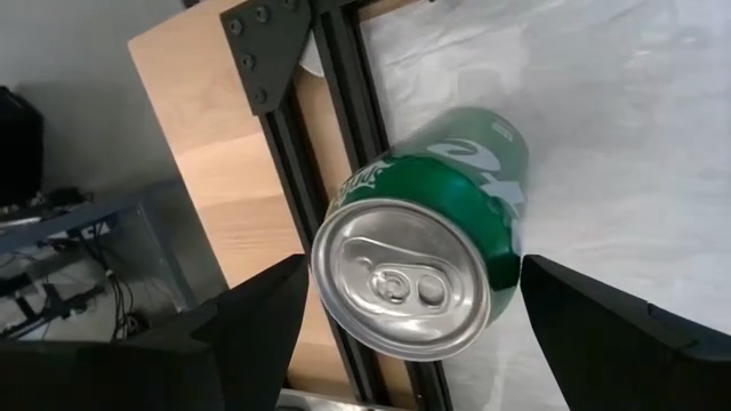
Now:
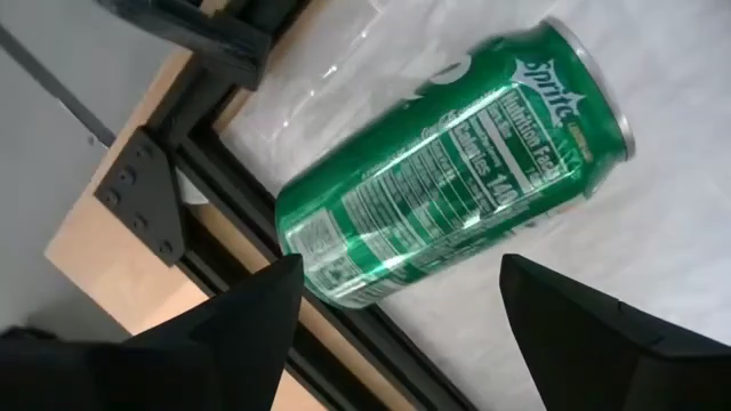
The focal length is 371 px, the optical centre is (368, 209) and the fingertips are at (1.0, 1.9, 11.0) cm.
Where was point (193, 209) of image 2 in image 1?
[299, 74]
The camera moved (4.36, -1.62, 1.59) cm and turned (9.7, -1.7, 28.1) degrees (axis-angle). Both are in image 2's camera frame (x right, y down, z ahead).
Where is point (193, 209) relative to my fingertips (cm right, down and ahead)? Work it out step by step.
Match in image 1: (299, 74)
Lens distortion: small
Without the rotation = (299, 74) rotated by (-9.7, 1.7, -28.1) degrees = (274, 183)
Disparity in x = 274 - 193 = 81 px
Pixels from centre = 274 - 368 = -94 px
Depth = (focal length · move right - pixels from centre · move ahead) / disparity = (371 · 4.36 - (-94) · 1.59) / 81 = (1617.56 - (-149.46)) / 81 = 1767.02 / 81 = 21.8 cm
Right of the camera = (x - centre x) · depth / focal length = (193 - 368) · 21.8 / 371 = -10.3 cm
Down from the camera = (y - centre y) · depth / focal length = (209 - 209) · 21.8 / 371 = 0.0 cm
Offset = (right, down, depth) - fingertips = (-10.3, 0.0, 21.8) - (1.0, 1.9, 11.0) = (-11.3, -1.9, 10.8) cm
Between the fingers? no
